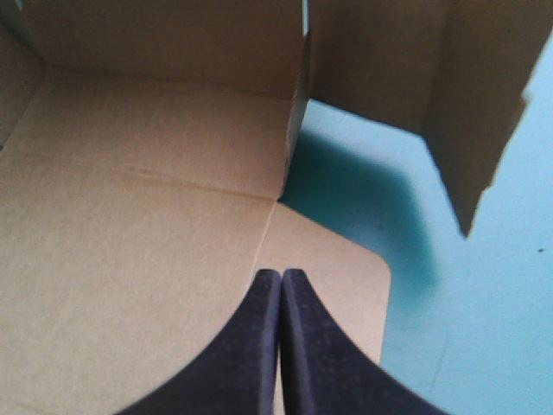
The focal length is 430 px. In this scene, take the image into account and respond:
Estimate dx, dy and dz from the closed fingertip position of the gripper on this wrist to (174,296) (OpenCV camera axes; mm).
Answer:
(-65, 37, 148)

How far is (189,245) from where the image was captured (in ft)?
0.944

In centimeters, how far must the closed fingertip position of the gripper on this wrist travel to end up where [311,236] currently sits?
17.4

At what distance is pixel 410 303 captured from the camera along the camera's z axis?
0.272 meters

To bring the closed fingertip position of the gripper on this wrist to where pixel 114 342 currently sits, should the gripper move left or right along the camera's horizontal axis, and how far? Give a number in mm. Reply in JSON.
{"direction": "left", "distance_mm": 98}

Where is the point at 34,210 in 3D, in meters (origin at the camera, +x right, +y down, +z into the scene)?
(-0.172, 0.016, 0.307)

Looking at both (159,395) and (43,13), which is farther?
(43,13)

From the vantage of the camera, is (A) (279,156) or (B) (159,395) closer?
(B) (159,395)

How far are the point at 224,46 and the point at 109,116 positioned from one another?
0.113 m

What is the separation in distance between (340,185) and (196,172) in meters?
0.108

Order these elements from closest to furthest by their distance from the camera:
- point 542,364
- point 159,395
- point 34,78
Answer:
1. point 159,395
2. point 542,364
3. point 34,78

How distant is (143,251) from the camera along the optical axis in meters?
0.287

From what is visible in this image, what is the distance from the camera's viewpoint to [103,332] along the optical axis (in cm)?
26.1

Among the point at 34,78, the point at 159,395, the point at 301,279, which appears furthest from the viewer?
the point at 34,78

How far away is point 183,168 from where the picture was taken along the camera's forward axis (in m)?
0.316

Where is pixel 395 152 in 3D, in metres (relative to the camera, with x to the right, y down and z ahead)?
(0.093, -0.027, 0.334)

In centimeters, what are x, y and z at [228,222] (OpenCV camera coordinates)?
(-3.3, 2.4, 29.6)

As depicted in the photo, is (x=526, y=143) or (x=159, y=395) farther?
(x=526, y=143)

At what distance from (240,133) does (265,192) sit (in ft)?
0.175

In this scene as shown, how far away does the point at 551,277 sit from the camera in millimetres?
274

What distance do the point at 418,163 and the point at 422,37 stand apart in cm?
11.4

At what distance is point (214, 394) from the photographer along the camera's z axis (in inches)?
2.50

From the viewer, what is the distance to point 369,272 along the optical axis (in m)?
0.279

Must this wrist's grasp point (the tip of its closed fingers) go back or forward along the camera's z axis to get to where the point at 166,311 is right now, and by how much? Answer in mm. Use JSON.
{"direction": "forward", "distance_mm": 143}

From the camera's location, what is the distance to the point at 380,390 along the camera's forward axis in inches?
2.59

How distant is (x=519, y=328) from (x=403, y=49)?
18.1 centimetres

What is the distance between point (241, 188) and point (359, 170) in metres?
0.092
